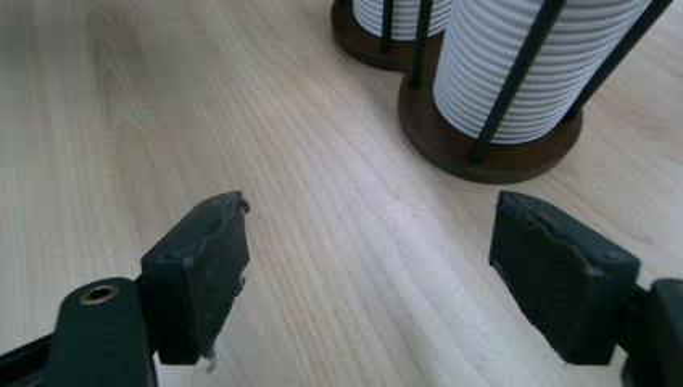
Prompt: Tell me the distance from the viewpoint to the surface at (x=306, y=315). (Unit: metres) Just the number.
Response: 0.171

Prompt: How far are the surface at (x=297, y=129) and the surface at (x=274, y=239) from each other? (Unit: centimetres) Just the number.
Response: 7.6

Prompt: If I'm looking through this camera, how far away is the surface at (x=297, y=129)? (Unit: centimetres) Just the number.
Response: 22.7

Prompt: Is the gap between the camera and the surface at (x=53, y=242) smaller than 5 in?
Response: no

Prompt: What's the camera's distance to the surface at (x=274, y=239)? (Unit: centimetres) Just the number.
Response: 19.2

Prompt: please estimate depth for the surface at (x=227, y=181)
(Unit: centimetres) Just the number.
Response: 21.2

